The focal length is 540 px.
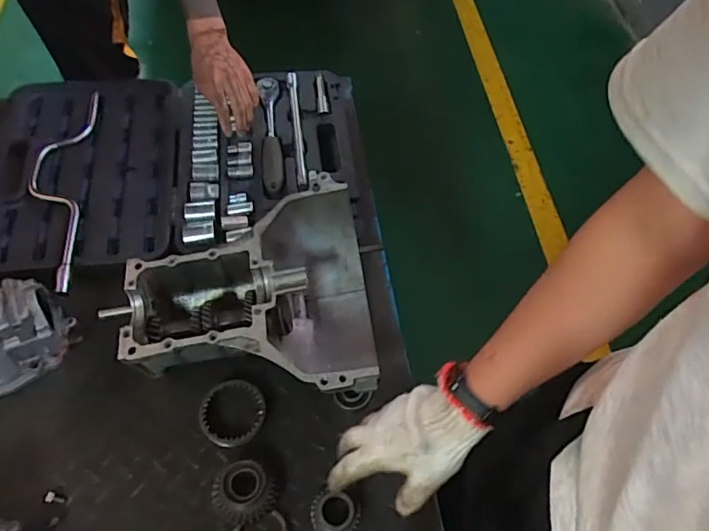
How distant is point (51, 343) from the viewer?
685mm

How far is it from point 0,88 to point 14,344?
151.1 cm

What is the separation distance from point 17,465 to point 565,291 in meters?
0.64

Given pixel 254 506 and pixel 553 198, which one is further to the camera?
pixel 553 198

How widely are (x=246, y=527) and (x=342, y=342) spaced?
0.25m

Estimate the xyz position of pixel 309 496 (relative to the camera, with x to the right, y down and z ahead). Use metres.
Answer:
(-0.054, 0.276, 0.642)

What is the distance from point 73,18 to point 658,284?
44.78 inches

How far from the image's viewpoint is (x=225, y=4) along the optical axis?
2.48 meters

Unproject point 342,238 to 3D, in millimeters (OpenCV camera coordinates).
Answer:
(-16, -39, 757)

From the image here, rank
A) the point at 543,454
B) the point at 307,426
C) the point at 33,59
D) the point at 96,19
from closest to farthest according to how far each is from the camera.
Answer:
the point at 543,454 → the point at 307,426 → the point at 96,19 → the point at 33,59

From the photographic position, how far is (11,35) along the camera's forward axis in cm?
162.8

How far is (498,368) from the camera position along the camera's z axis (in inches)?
18.91

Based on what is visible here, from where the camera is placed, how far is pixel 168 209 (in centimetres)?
82.0

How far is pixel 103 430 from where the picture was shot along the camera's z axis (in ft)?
2.22

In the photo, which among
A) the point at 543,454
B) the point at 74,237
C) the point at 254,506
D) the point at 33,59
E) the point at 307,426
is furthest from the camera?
the point at 33,59

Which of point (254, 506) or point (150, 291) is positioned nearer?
point (254, 506)

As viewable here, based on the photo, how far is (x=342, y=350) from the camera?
718 millimetres

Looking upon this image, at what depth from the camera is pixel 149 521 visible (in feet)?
2.01

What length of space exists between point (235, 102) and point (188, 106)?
12.3 cm

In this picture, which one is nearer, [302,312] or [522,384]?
[522,384]

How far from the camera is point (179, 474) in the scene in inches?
25.27

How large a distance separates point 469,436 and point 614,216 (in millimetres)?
240

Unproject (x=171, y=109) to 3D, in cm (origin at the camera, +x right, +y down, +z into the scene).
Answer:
(-31.5, -26.9, 92.6)
